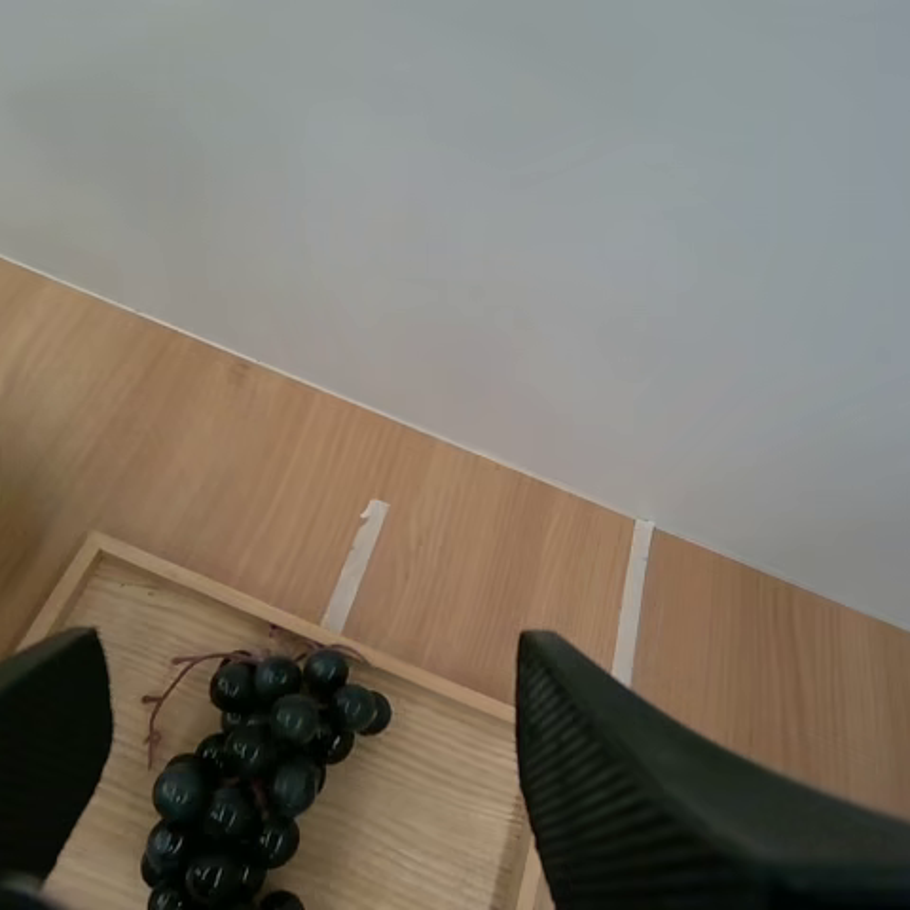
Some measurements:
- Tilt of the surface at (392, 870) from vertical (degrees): 90
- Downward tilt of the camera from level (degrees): 56
